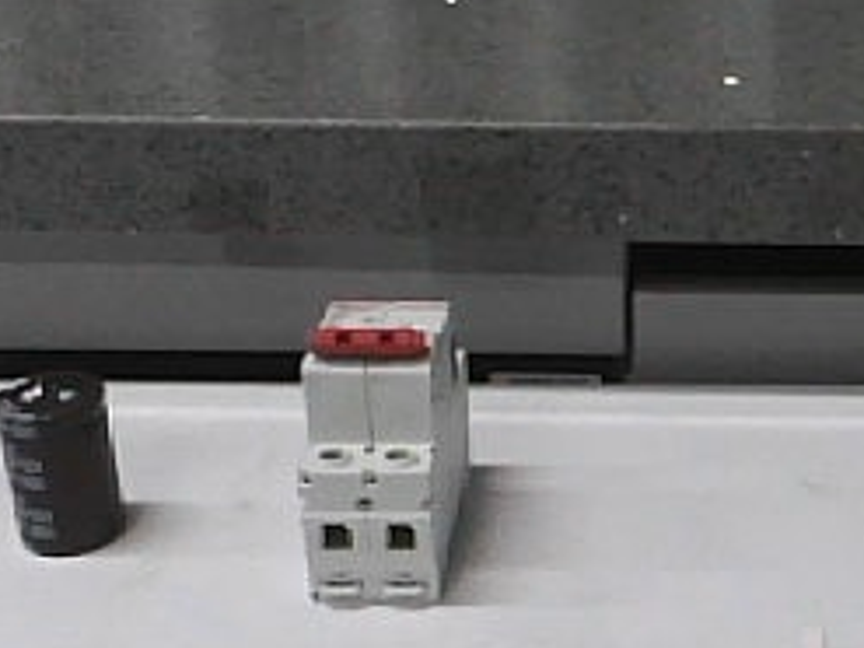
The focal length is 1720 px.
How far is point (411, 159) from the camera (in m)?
0.55
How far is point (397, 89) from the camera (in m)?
0.58
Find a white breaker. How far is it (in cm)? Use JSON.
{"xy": [386, 376], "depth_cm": 46.1}
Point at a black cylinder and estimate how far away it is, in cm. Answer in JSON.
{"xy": [54, 422], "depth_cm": 47.8}
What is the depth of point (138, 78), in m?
0.59
